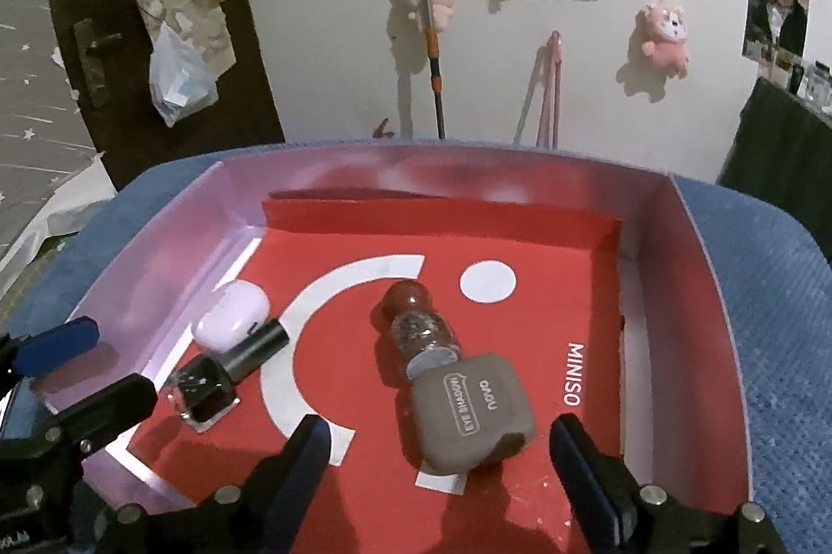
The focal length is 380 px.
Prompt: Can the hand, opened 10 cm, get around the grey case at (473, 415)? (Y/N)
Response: Y.

